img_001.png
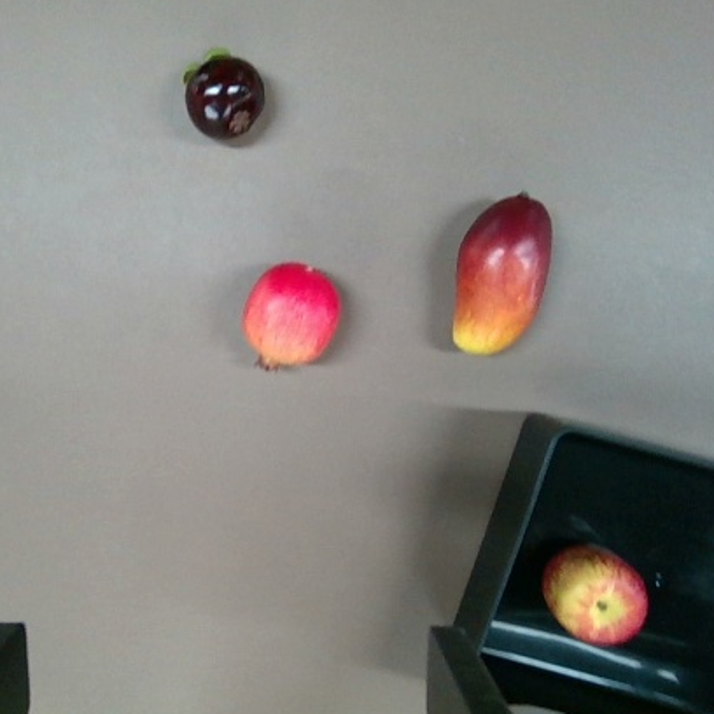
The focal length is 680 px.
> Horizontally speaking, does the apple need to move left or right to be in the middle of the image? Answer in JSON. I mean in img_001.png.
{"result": "left"}
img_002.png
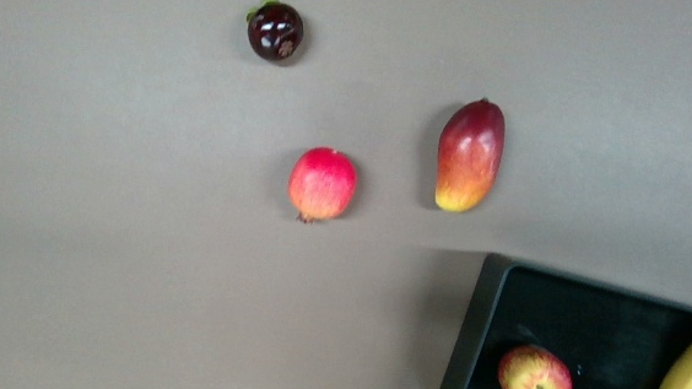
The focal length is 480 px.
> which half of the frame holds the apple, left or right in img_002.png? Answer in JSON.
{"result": "right"}
